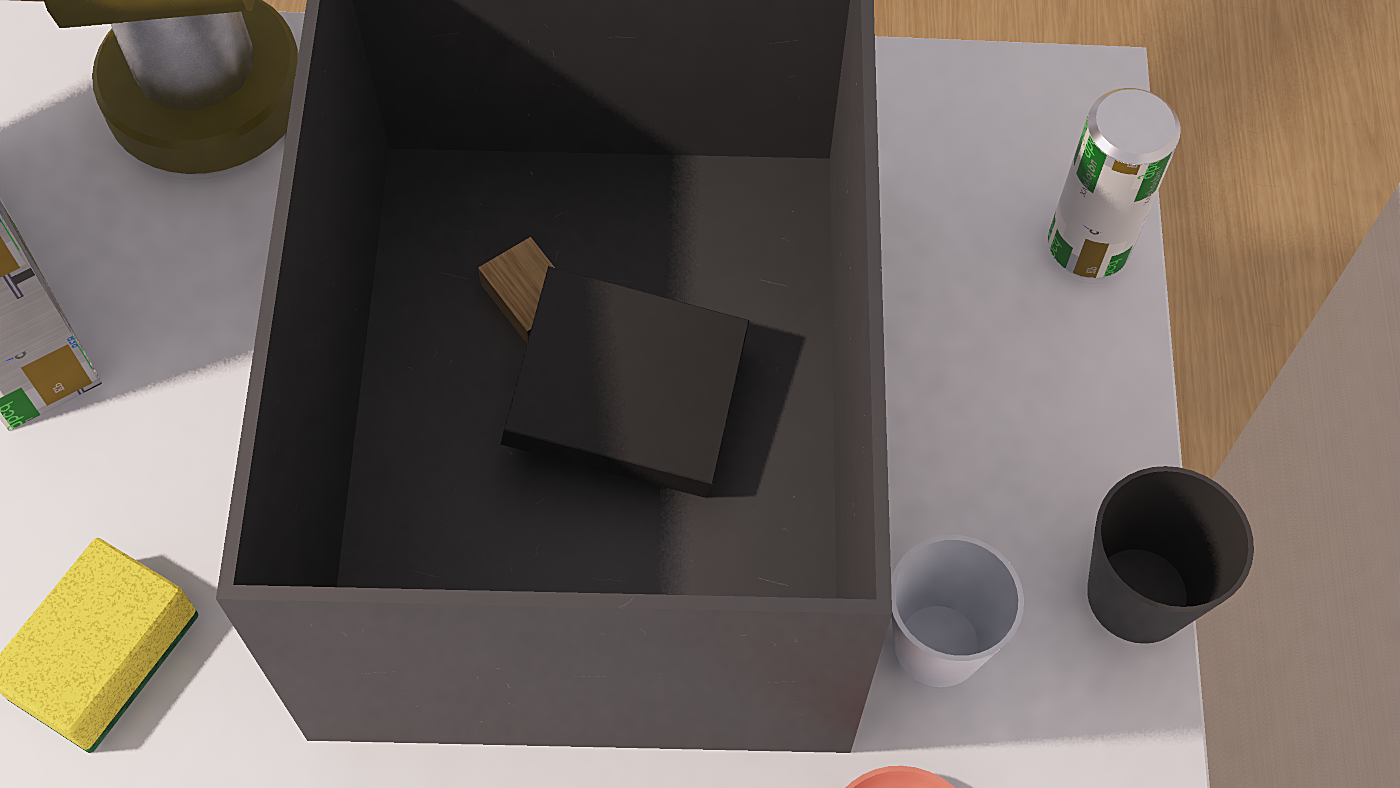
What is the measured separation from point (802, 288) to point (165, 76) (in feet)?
1.365

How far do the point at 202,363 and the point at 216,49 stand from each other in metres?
0.194

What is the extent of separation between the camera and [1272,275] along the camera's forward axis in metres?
2.237

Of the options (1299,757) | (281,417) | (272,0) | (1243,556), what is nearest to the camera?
(281,417)

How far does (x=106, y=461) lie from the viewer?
1.072m

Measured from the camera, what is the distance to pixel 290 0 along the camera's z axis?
241.9 cm

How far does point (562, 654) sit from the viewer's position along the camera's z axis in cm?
85.7

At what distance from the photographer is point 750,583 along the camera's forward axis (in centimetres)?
103.7

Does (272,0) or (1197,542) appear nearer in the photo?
(1197,542)

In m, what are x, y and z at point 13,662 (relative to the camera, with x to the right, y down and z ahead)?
(-0.370, 0.145, 0.972)

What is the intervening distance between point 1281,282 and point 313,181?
1.582 metres

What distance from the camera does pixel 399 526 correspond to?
3.449 feet

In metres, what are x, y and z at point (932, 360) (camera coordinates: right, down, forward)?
(0.143, -0.021, 1.108)

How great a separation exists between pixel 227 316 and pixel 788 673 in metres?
0.453

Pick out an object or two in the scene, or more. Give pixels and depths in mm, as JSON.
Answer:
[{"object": "cup", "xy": [953, 608], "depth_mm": 1029}]

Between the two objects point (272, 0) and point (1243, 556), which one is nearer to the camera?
point (1243, 556)

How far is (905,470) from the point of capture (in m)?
1.074

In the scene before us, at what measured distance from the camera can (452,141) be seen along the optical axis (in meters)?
1.164
